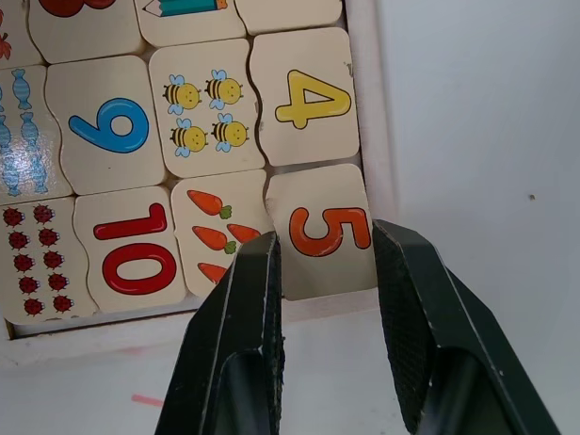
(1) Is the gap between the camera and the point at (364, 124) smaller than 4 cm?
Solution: no
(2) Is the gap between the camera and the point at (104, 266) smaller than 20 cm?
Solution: yes
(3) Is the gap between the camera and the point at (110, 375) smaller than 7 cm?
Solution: no
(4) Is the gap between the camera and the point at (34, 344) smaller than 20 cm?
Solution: yes
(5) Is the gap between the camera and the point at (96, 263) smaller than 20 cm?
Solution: yes
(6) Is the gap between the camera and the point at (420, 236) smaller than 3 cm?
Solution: no
